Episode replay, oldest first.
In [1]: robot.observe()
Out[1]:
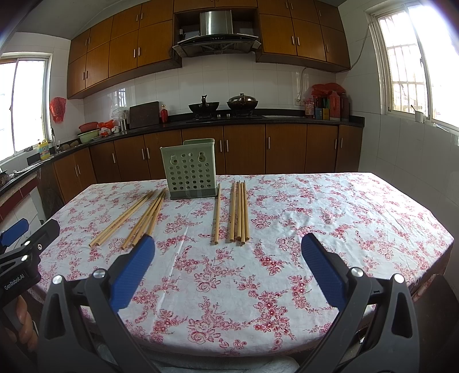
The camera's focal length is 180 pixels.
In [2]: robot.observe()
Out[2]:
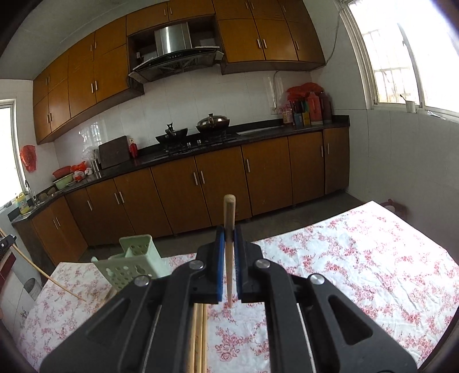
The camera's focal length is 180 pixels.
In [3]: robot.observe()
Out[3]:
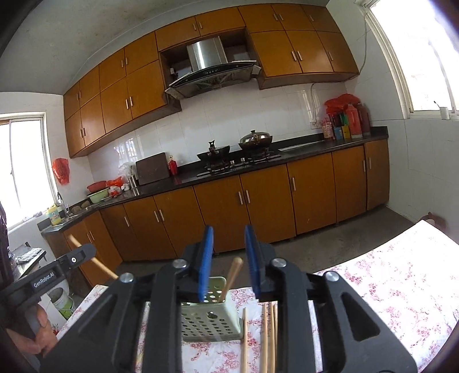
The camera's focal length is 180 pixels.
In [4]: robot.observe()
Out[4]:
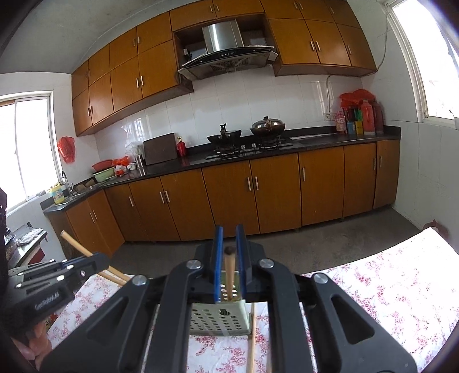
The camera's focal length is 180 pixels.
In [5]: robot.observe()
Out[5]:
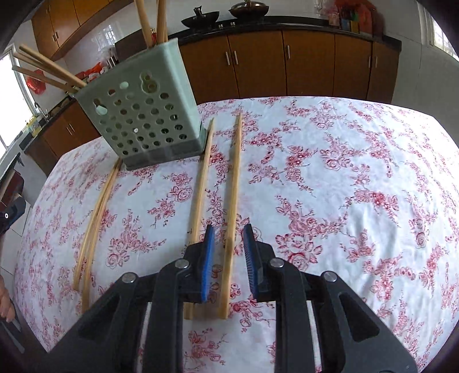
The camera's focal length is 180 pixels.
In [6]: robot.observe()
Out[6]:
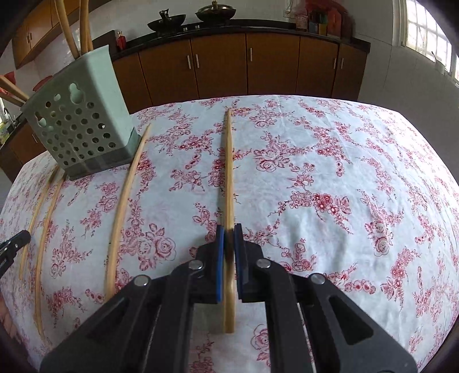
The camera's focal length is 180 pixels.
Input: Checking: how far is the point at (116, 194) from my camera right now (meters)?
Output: about 0.16 m
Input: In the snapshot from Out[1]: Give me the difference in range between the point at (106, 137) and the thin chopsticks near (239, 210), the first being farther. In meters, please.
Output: about 1.19 m
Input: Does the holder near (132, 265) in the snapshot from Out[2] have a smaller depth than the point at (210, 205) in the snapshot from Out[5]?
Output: no
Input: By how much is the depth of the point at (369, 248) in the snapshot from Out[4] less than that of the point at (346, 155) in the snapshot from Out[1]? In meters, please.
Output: 0.60 m
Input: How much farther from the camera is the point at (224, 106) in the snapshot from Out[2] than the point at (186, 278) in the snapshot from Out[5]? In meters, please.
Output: 1.68 m
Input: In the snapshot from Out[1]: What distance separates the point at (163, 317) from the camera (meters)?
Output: about 0.16 m
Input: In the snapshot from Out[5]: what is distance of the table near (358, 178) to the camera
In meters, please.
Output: about 0.15 m
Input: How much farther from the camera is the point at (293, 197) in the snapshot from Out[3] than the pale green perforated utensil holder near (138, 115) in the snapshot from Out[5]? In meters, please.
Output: 1.18 m
